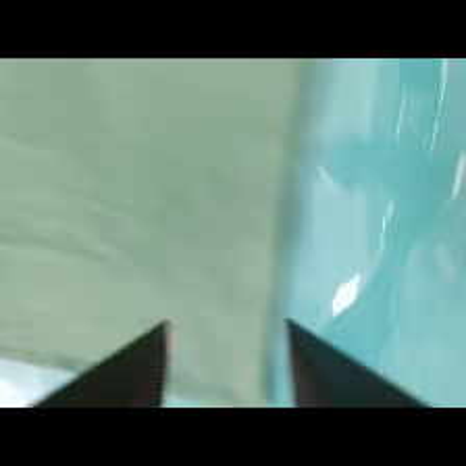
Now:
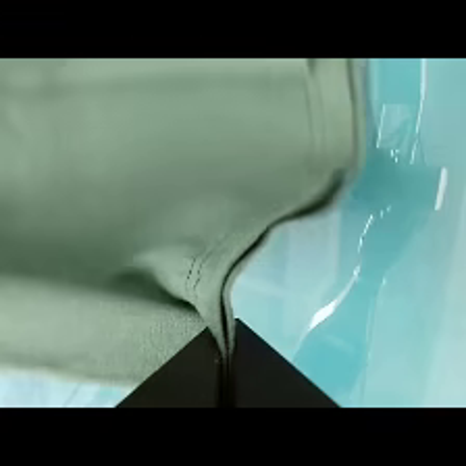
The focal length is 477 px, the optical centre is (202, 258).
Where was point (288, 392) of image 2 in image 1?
on the gripper
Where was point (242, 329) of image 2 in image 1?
on the gripper
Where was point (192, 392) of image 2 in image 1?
on the gripper
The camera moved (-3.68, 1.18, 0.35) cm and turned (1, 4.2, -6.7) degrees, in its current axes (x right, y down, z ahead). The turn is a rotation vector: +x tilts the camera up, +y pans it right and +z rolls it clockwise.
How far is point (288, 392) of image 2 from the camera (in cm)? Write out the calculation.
In image 1: it moves with the camera, so can't triangulate
Estimated depth ≈ 11.1 cm
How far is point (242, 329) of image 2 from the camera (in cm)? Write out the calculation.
In image 1: it moves with the camera, so can't triangulate
Estimated depth ≈ 15.7 cm
